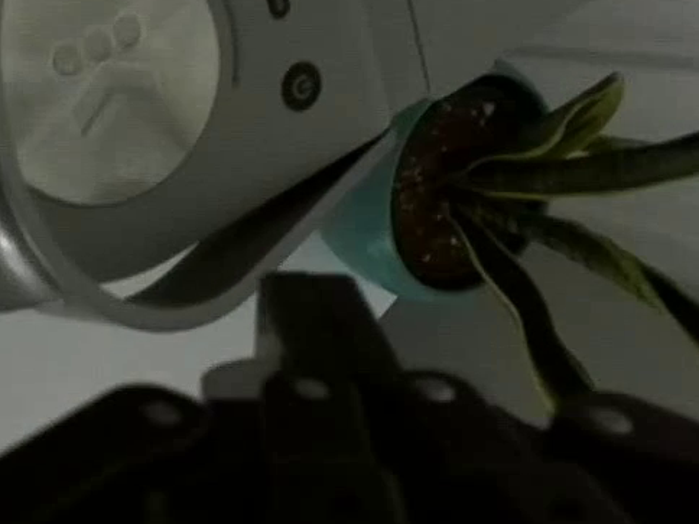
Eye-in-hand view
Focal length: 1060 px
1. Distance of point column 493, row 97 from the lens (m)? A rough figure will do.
Relative to the camera, point column 493, row 97 sits at a depth of 0.61m.
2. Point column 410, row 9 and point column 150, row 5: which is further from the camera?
Comparing point column 150, row 5 and point column 410, row 9, the more distant object is point column 410, row 9.
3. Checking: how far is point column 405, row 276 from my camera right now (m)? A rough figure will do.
The distance from the camera to point column 405, row 276 is 0.61m.
